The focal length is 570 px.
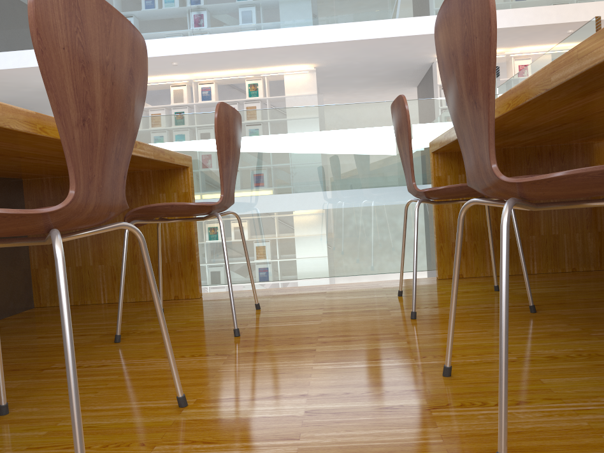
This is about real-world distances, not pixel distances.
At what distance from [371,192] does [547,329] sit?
1.17 meters

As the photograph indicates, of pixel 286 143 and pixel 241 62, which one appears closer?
pixel 286 143

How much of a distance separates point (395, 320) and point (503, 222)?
3.18 feet

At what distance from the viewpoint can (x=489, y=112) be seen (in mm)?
820

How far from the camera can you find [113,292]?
7.96 ft

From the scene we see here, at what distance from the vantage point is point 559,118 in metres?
1.49

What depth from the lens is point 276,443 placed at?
0.89m

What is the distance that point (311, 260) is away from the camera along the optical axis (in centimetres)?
253

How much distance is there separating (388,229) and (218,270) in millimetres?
785

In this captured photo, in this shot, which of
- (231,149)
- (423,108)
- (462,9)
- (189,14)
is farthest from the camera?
(189,14)

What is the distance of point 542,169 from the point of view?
242cm

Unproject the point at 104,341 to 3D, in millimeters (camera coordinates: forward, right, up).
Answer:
(1714, -598, -347)

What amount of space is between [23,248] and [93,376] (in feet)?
4.22

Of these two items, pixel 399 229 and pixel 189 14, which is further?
pixel 189 14

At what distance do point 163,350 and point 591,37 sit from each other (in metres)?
1.24

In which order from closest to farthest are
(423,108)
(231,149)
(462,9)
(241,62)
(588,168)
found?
(588,168) < (462,9) < (231,149) < (423,108) < (241,62)

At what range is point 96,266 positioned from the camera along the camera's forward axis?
7.96ft

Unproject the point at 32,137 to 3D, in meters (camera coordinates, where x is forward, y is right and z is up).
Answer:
(1.23, -0.58, 0.19)

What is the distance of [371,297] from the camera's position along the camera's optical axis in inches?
84.8

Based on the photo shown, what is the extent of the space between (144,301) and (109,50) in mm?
1724

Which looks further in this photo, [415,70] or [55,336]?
[415,70]

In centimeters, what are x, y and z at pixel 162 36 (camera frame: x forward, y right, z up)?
(729, -179, 243)

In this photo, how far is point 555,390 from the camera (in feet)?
3.42
